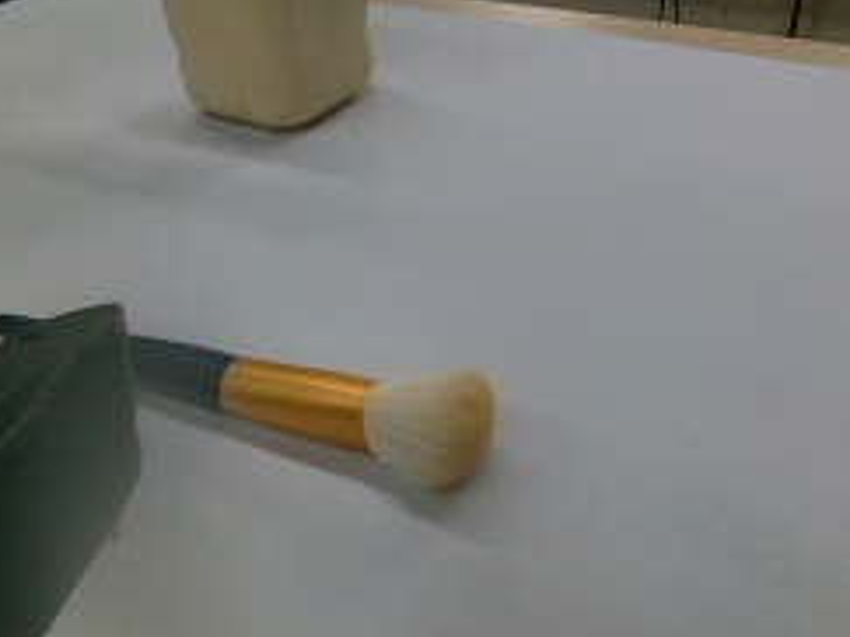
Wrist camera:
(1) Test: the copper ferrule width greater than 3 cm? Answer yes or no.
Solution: no
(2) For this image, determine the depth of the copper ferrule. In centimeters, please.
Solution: 20.4
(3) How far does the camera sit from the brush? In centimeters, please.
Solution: 18.5
